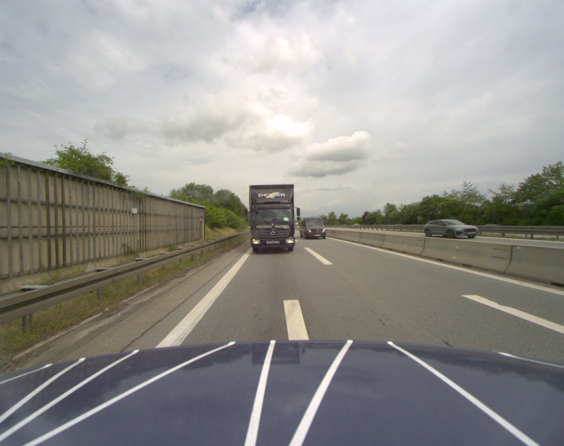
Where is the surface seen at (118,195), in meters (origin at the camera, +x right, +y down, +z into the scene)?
(-5.77, -0.97, 7.79)

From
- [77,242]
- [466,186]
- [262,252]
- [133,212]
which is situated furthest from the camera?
[466,186]

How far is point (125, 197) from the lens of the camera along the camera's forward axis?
26.9ft

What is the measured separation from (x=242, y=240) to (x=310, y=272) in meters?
15.1

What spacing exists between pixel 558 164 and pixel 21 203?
219ft

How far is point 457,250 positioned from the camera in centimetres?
818

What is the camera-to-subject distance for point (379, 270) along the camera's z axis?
7.76 m

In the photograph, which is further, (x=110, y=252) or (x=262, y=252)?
(x=262, y=252)

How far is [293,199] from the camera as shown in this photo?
13249 millimetres

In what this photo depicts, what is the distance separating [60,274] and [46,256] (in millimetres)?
638

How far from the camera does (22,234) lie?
476cm

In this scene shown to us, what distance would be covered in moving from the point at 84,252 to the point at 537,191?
208 feet

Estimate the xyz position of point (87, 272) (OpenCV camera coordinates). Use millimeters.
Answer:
(-5748, 1474, 6459)

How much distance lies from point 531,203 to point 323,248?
169 ft

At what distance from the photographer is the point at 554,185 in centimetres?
4219

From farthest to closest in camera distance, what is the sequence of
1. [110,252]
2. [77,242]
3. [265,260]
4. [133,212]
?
[265,260] → [133,212] → [110,252] → [77,242]

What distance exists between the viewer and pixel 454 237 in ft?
68.0

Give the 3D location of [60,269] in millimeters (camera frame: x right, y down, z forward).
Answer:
(-5634, 1176, 5525)

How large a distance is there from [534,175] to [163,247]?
61780 millimetres

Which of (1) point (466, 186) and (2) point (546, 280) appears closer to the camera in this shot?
(2) point (546, 280)

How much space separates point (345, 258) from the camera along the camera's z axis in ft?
34.7

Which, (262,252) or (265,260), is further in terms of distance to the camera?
(262,252)

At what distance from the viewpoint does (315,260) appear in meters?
10.1
